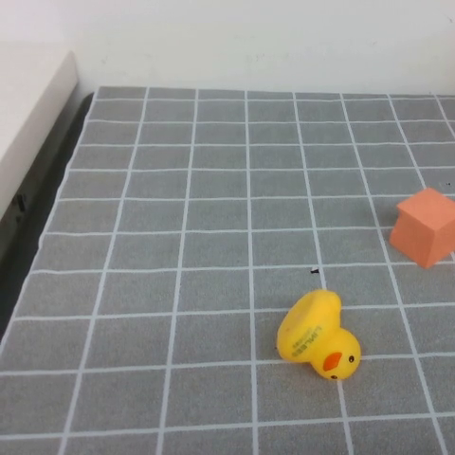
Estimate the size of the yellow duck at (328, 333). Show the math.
Real span ≈ 4.9 cm
Endpoints: (286, 315), (360, 348)
Span in the image = √((360 - 286)² + (348 - 315)²) = 81 px
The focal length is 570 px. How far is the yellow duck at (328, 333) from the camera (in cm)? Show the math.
Distance = focal length · real span / span in the image = 570 · 4.9 / 81 = 34.5 cm
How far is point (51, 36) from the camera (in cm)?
59.7
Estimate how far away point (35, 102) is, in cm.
51.9
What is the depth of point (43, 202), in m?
0.471
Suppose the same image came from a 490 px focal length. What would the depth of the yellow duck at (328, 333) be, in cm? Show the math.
Distance = focal length · real span / span in the image = 490 · 4.9 / 81 = 29.6 cm
